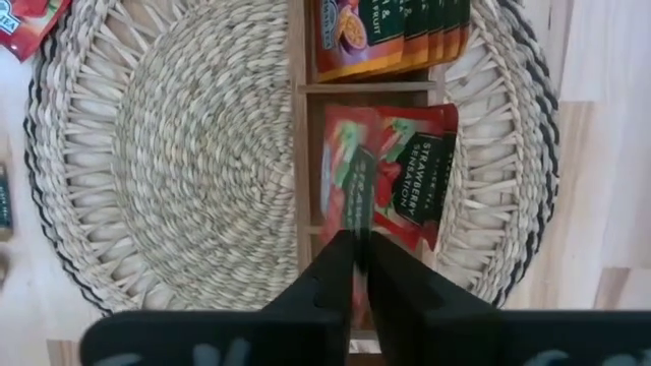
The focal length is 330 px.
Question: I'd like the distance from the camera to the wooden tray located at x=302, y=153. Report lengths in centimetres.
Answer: 17.8 cm

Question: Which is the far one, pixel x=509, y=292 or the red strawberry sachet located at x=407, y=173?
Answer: pixel x=509, y=292

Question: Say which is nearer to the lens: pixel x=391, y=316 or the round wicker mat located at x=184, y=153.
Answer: pixel x=391, y=316

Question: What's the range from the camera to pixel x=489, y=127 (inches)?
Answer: 8.6 in

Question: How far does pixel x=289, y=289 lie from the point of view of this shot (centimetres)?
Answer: 6.6 cm

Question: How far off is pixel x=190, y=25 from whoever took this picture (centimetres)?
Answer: 21.6 cm

